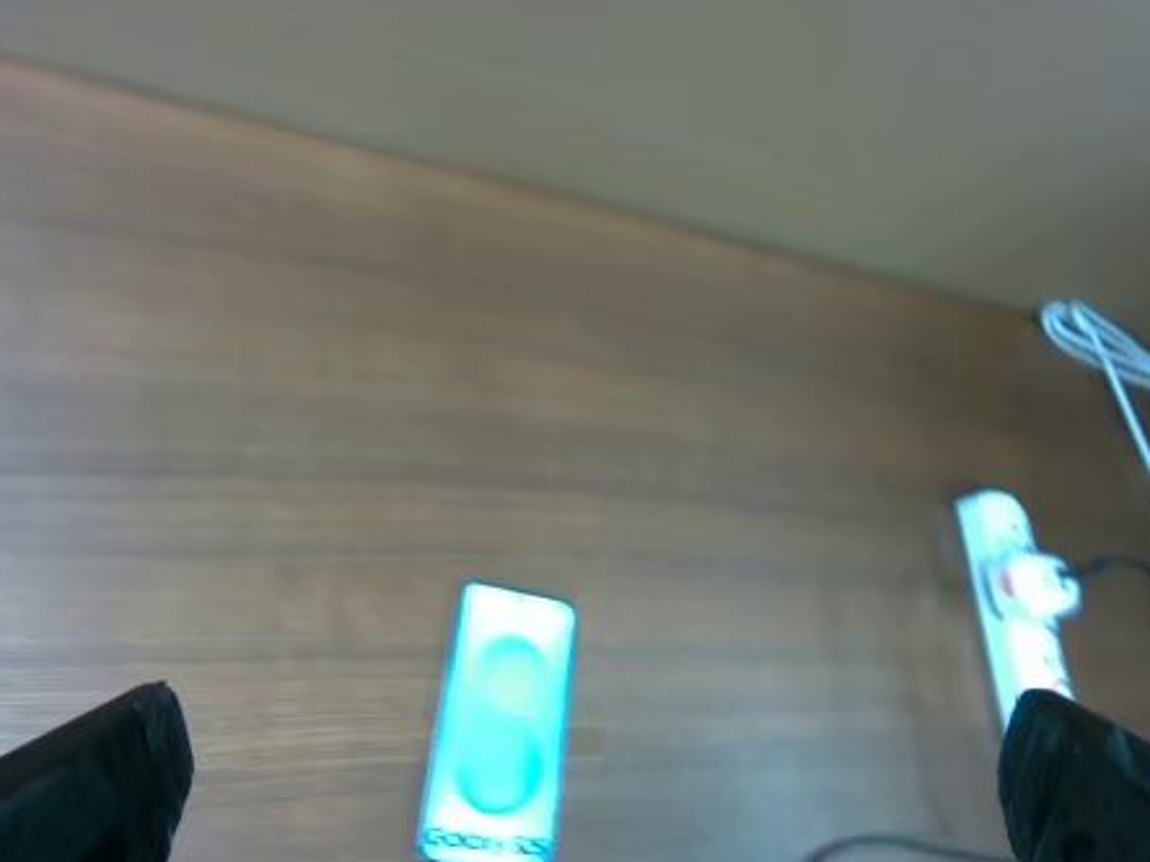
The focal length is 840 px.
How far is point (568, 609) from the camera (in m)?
0.500
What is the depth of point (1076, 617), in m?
0.710
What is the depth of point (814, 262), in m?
0.726
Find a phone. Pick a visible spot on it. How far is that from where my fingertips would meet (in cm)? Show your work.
Where the fingertips would meet: at (599, 731), depth ≈ 9.5 cm
Phone: at (488, 824), depth ≈ 43.3 cm
Ahead = object depth − fingertip depth = 43.3 − 9.5 = 33.8 cm
Right of the fingertips ≈ -6.1 cm
Down from the fingertips ≈ 16.8 cm
Total distance = √(ahead² + right² + down²) = √(33.8² + (-6.1)² + 16.8²) = 38.2 cm
